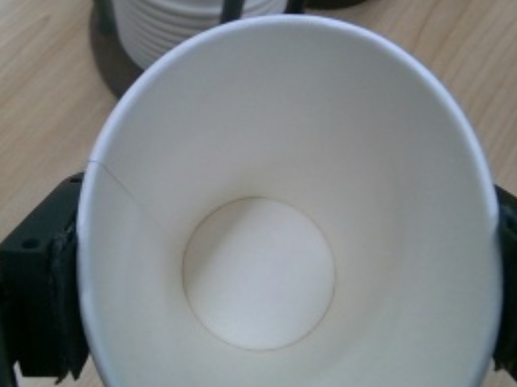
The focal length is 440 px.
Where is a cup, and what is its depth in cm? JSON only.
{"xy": [273, 249], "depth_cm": 13.2}
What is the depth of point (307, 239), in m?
0.131
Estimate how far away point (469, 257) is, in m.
0.077
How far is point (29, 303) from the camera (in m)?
0.067
